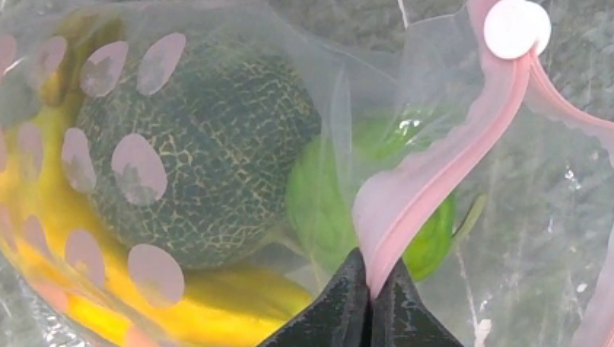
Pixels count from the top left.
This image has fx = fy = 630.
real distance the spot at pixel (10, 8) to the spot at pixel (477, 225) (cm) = 30.6
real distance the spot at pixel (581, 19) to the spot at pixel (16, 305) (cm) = 40.1
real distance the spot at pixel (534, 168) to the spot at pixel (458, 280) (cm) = 9.4
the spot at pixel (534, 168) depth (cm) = 42.0
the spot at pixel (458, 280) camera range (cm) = 41.3
